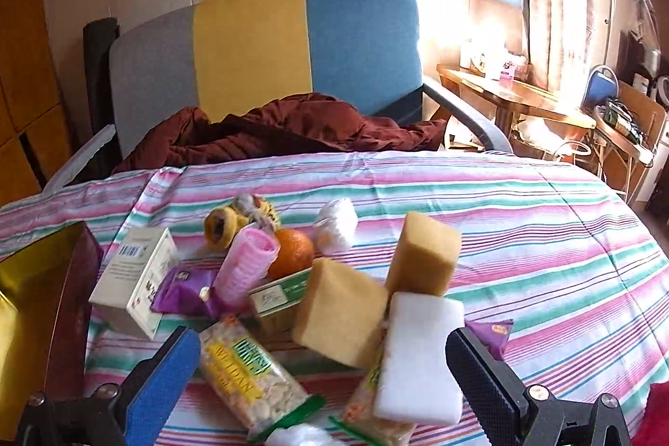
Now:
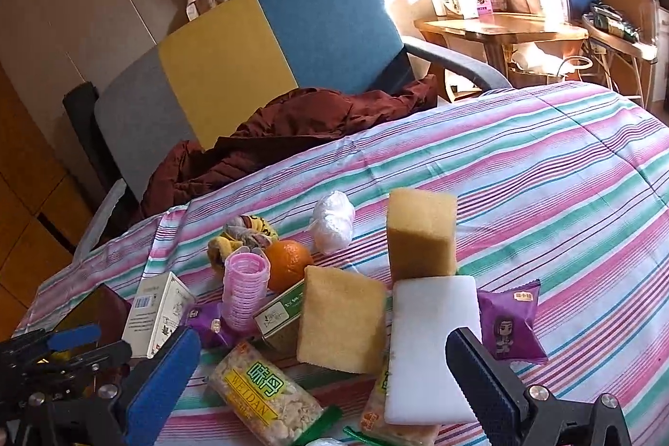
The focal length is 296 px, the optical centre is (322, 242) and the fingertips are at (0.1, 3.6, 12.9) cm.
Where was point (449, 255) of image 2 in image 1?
[447, 280]
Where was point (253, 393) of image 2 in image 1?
[238, 368]
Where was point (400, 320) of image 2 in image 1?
[397, 325]
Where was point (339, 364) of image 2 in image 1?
[337, 354]
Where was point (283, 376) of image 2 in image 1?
[270, 357]
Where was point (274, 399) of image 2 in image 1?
[260, 378]
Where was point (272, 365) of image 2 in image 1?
[260, 345]
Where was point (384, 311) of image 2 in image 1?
[382, 315]
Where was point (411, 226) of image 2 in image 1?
[427, 245]
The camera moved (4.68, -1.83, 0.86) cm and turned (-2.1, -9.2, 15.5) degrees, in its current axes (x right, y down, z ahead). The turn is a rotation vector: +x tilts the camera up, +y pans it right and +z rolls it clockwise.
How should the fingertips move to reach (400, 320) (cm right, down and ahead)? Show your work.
In image 1: (397, 325)
Lens distortion: small
Corrected for the turn = (397, 325) rotated by (2.1, 9.2, -15.5) degrees = (468, 287)
Parallax in x = 468 - 400 = 68 px
Pixels from centre = 468 - 322 = 146 px
Depth = (focal length * move right - pixels from centre * move ahead) / parallax = (296 * 4.68 - 146 * 0.86) / 68 = (1385.28 - 125.56) / 68 = 1259.72 / 68 = 18.5 cm
Right of the camera ~ 5.2 cm
Down from the camera ~ 5.2 cm
Offset = (right, down, depth) - fingertips = (5.2, 5.2, 18.5) - (0.1, 3.6, 12.9) = (5.1, 1.6, 5.6) cm
If I closed now, would that point be between the fingertips? no
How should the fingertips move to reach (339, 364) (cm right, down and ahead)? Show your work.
In image 1: (337, 354)
Lens distortion: small
Corrected for the turn = (337, 354) rotated by (2.1, 9.2, -15.5) degrees = (413, 330)
Parallax in x = 413 - 339 = 74 px
Pixels from centre = 413 - 322 = 91 px
Depth = (focal length * move right - pixels from centre * move ahead) / parallax = (296 * 4.68 - 91 * 0.86) / 74 = (1385.28 - 78.26) / 74 = 1307.02 / 74 = 17.7 cm
Right of the camera ~ 1.1 cm
Down from the camera ~ 7.8 cm
Offset = (right, down, depth) - fingertips = (1.1, 7.8, 17.7) - (0.1, 3.6, 12.9) = (1.0, 4.2, 4.8) cm
If I closed now, would that point be between the fingertips? no
